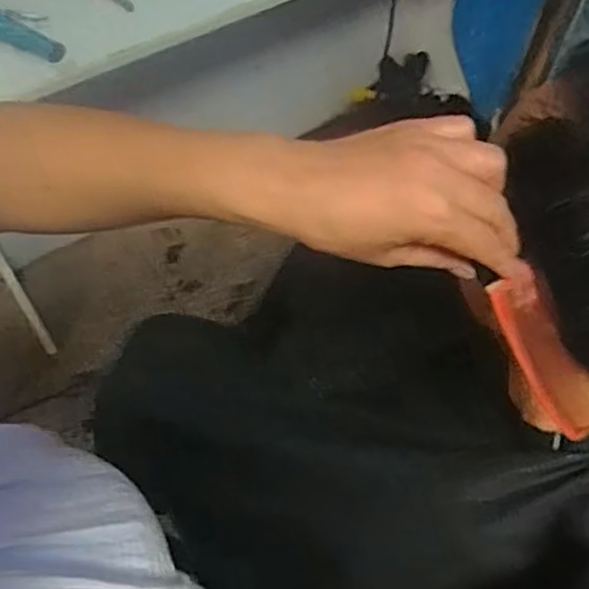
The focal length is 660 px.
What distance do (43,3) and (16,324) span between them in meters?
0.728

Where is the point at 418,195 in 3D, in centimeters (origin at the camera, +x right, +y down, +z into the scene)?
(6.0, -4.8, 32.0)

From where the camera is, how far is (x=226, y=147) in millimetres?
345

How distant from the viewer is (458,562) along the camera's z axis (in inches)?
17.15

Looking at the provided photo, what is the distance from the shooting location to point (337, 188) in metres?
0.330

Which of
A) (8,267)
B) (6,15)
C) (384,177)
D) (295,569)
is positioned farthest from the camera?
(8,267)

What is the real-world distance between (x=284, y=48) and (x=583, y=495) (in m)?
1.354

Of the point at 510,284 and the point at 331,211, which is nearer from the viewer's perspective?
the point at 331,211

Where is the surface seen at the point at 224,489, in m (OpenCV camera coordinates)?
(-0.059, 0.164, 0.554)

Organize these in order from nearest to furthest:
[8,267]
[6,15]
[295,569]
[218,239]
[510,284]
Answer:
[510,284] → [295,569] → [6,15] → [8,267] → [218,239]

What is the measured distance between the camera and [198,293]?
64.37 inches

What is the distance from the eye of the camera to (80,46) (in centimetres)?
99.2

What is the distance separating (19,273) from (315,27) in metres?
0.871

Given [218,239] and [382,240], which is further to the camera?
[218,239]

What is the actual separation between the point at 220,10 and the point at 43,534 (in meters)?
1.011

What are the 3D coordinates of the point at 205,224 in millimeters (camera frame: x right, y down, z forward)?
(-231, -180, 1734)

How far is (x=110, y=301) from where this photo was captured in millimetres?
1586

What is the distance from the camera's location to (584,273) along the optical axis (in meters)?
0.341

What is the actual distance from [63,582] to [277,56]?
1.508 metres

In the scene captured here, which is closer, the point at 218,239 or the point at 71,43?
the point at 71,43

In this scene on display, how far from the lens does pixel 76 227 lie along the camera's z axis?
0.385m

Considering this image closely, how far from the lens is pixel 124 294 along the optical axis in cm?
160.1

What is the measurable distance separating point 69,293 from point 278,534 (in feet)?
3.811
